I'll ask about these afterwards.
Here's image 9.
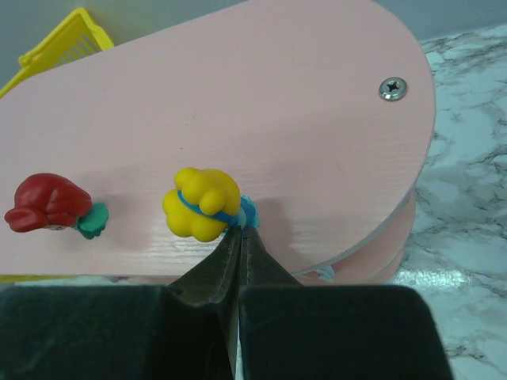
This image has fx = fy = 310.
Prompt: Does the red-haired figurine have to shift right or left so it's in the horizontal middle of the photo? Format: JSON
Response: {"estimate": "right"}

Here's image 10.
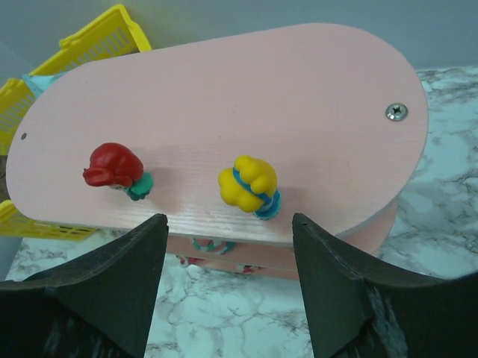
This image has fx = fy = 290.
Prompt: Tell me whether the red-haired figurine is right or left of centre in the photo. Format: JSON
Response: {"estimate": "left"}

